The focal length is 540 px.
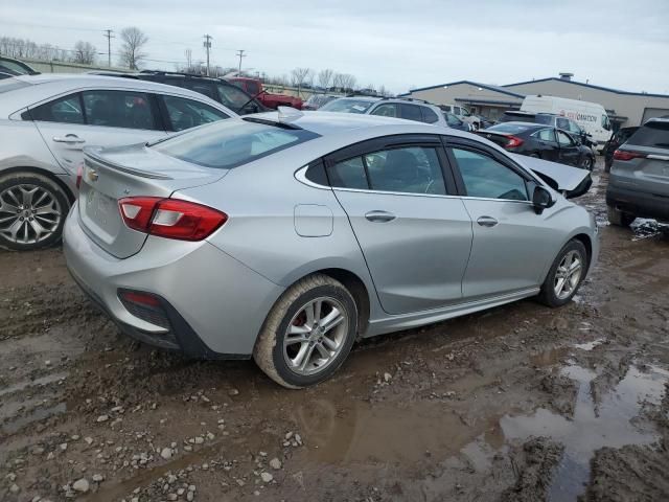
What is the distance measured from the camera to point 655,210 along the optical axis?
7.72 metres

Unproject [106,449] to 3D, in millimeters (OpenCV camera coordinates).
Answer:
(-1107, 960, 2621)

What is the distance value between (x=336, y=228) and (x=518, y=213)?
6.13ft

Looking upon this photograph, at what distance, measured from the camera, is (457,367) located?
3.77 meters

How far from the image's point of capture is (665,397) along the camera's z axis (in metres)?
3.65

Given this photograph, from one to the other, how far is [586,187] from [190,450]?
5.07m

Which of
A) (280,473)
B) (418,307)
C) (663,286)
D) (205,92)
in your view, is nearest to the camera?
(280,473)

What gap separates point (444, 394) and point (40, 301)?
3102mm

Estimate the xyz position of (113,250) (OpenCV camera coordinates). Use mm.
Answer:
(-1188, -3, 2904)

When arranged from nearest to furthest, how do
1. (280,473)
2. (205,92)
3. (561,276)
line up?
(280,473), (561,276), (205,92)

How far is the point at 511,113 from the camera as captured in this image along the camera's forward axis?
20.2 metres

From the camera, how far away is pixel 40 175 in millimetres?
5074

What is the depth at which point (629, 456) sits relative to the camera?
2953mm

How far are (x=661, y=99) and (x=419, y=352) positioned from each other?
165 ft

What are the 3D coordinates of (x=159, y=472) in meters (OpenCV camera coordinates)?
(-0.81, 1.03, 2.51)

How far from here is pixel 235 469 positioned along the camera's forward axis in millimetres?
2578

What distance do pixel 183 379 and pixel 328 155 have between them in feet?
5.26

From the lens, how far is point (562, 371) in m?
3.89

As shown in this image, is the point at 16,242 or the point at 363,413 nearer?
the point at 363,413

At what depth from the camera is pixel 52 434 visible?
269 centimetres

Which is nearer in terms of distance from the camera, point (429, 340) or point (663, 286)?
point (429, 340)

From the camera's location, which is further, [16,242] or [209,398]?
[16,242]

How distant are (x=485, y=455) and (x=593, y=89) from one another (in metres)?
53.7
